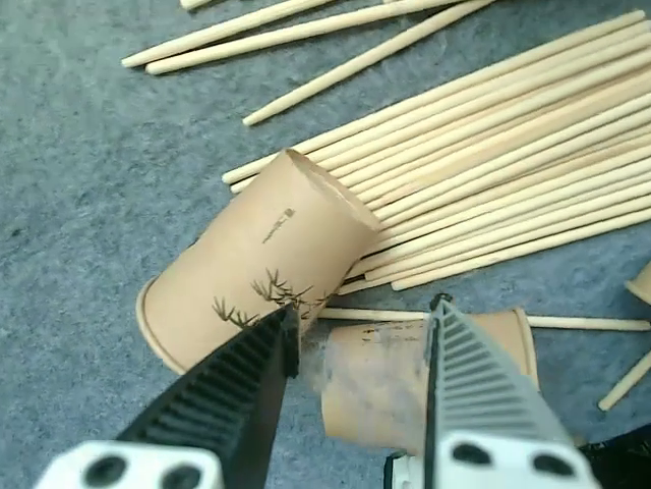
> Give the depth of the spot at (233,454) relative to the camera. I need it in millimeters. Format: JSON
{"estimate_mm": 80}
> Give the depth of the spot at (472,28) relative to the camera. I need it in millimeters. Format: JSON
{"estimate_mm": 194}
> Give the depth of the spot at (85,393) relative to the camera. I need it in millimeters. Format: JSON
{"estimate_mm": 275}
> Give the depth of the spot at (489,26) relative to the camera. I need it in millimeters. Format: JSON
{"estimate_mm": 193}
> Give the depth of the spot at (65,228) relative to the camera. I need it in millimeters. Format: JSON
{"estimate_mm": 242}
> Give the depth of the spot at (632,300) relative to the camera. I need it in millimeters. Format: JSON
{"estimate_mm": 224}
